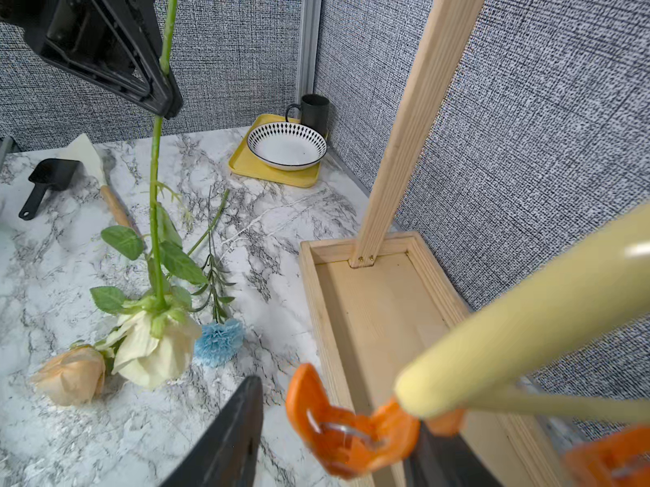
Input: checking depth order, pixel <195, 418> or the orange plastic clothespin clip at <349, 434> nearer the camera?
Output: orange plastic clothespin clip at <349, 434>
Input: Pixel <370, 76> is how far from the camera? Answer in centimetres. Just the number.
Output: 61.9
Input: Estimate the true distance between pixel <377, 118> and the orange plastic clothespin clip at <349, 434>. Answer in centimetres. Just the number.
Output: 64.8
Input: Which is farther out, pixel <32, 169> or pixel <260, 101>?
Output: pixel <260, 101>
